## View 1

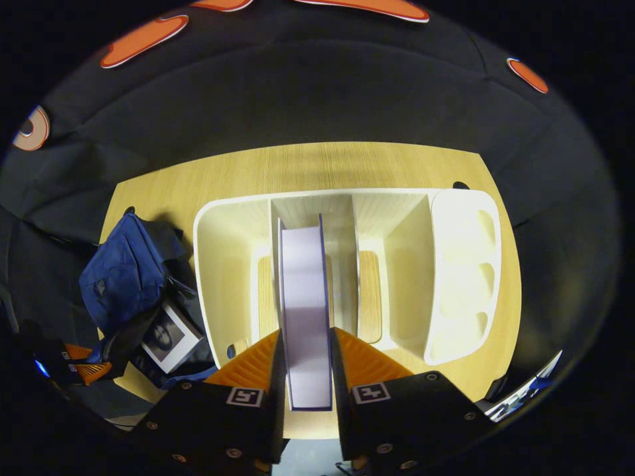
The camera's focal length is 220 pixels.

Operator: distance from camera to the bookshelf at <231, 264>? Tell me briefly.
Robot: 29.1 centimetres or so.
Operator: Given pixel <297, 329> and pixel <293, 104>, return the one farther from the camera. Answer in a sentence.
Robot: Pixel <293, 104> is the more distant one.
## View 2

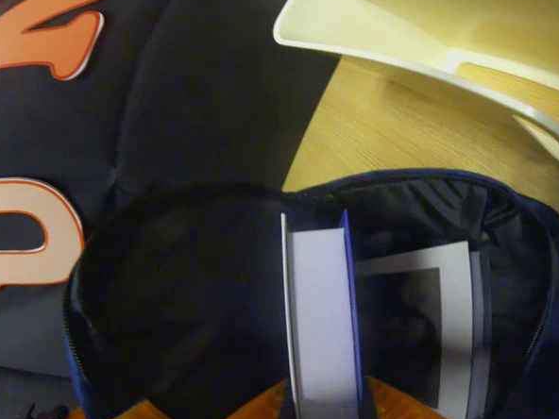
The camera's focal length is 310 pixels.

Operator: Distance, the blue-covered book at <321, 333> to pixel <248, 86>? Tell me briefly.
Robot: Just about 42.5 centimetres.
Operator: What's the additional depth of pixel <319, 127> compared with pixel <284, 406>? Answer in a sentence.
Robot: Pixel <319, 127> sits 39.2 centimetres further back.
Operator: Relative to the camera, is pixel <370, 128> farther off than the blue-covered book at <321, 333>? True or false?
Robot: True.
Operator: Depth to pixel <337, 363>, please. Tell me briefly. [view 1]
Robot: 10.0 centimetres.
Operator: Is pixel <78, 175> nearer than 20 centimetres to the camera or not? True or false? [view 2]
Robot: False.
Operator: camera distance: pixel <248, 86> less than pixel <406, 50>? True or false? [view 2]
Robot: False.
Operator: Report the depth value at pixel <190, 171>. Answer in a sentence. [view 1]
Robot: I'd say 42.4 centimetres.
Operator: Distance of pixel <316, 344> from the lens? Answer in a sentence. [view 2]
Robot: Its depth is about 12.2 centimetres.
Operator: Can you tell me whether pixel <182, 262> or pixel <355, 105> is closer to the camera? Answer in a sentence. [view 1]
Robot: Pixel <355, 105> is closest.
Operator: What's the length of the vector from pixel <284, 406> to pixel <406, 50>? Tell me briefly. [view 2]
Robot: approx 33.6 centimetres
